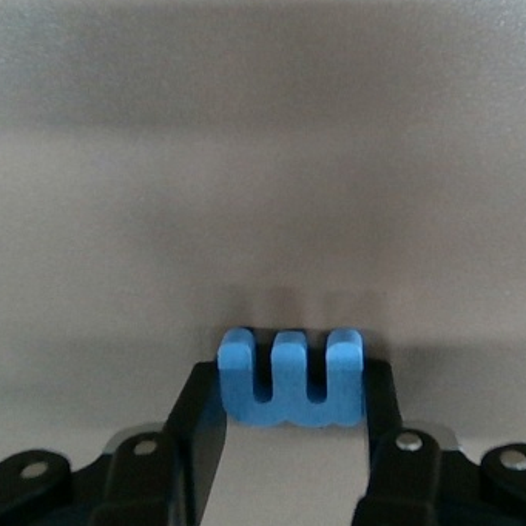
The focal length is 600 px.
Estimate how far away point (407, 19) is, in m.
0.132
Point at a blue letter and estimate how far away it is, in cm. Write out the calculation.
Pixel: (292, 378)
Edges: (218, 378), (363, 378)
Apparent span = 363 - 218 = 145 px
Actual span ≈ 3.5 cm
Depth = focal length × actual span / apparent span = 600 × 3.5 / 145 = 14.5 cm
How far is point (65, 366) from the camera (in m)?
0.160
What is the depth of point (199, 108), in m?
0.141
